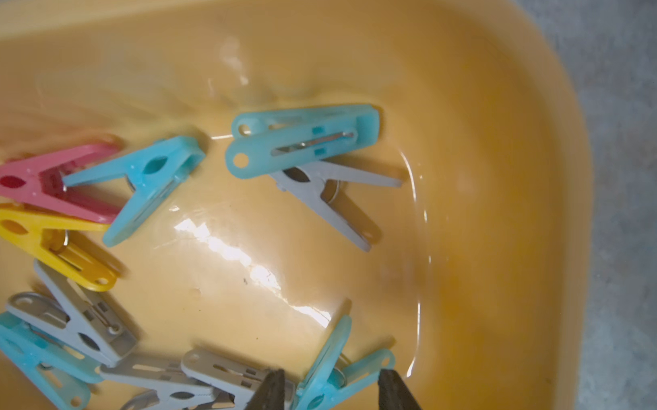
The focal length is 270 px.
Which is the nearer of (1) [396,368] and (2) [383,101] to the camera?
(2) [383,101]

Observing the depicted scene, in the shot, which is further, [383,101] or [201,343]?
[201,343]

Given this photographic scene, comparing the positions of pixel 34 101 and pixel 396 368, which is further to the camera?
pixel 396 368

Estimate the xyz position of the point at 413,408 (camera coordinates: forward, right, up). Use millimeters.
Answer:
(70, 23, -52)

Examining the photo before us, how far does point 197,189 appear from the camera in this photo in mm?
123

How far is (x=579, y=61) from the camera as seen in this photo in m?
0.11

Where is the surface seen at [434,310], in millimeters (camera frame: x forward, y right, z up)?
(123, 50, -47)

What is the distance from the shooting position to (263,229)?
0.12 m

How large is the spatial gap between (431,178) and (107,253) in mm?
150

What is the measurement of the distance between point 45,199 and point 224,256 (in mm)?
73

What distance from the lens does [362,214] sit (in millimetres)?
120

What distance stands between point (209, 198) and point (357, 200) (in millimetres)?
66

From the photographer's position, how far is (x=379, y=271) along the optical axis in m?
0.12

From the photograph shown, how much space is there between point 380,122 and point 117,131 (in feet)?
0.34

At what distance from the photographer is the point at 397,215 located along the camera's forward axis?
0.392 feet

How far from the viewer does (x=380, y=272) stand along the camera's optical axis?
4.90 inches

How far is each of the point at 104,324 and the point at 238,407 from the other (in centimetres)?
7.4

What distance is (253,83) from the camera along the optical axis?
0.09 meters

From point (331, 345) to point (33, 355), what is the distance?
143 millimetres

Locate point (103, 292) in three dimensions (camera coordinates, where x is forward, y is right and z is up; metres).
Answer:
(0.131, -0.110, -0.040)

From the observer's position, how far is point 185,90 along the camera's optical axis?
0.09 m
